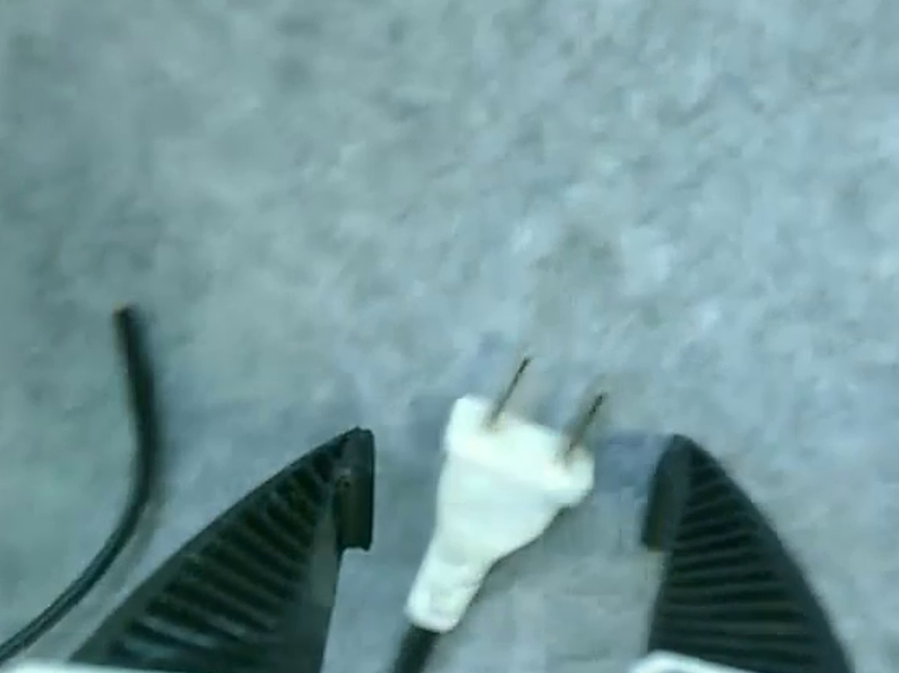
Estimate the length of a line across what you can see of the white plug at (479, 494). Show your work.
Physical size ≈ 2.0 cm
Endpoints: (437, 485), (558, 512)
Apparent size = √((558 − 437)² + (512 − 485)²) = 124 px
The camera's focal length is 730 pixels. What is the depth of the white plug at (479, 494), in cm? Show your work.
Distance = focal length × physical size / apparent size = 730 × 2.0 / 124 = 11.8 cm
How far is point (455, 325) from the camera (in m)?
0.121
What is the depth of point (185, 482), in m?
0.137
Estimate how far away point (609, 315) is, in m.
0.117
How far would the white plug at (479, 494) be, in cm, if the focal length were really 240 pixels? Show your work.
Distance = focal length × physical size / apparent size = 240 × 2.0 / 124 = 3.9 cm
